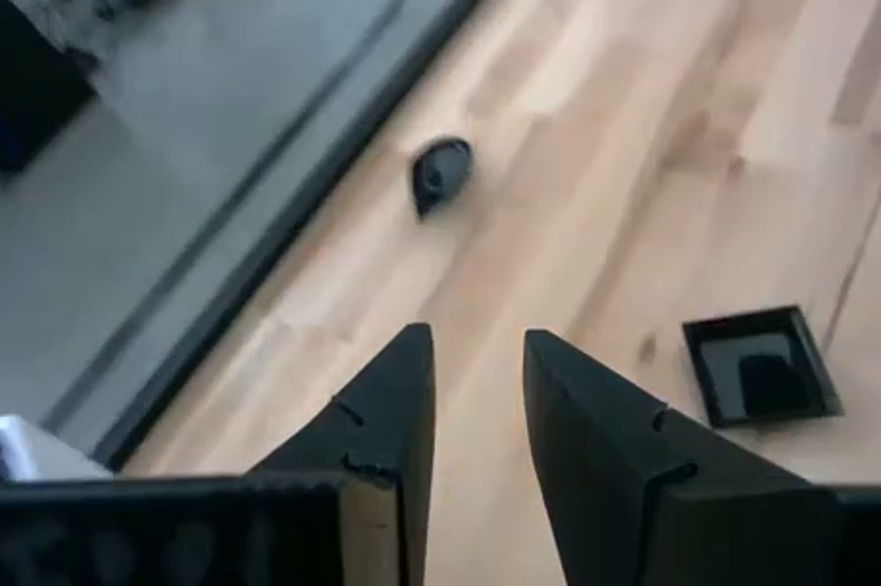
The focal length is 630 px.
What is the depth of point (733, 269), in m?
0.373
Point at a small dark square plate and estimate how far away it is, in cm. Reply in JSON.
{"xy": [760, 373], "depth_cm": 32.8}
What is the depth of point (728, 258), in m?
0.378
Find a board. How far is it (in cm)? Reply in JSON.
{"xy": [731, 85], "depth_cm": 45.1}
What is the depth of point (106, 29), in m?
2.868
